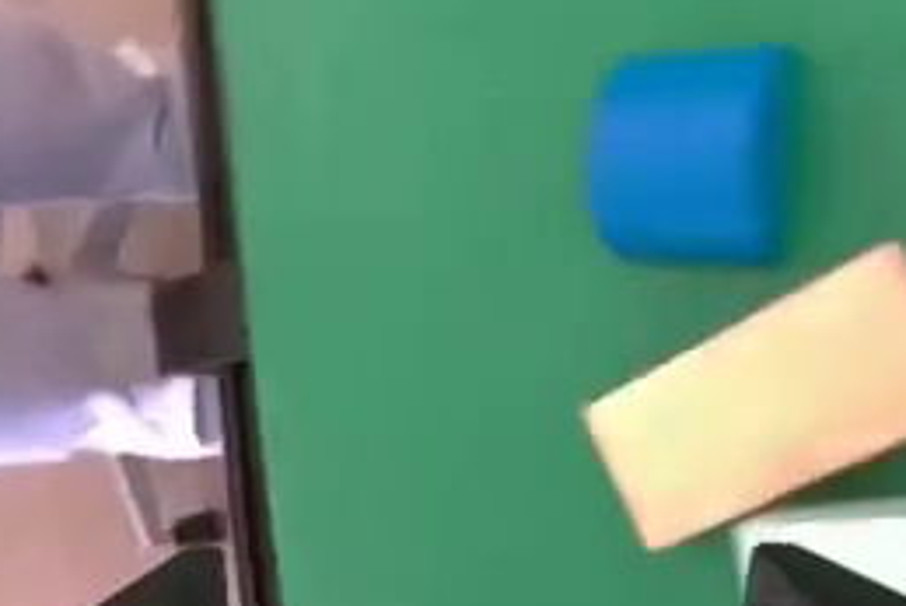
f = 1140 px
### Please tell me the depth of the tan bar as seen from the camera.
19.7 centimeters

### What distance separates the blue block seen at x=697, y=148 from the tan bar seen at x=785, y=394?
4.5 centimeters

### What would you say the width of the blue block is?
3.6 centimeters

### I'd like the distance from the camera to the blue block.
19.7 centimeters

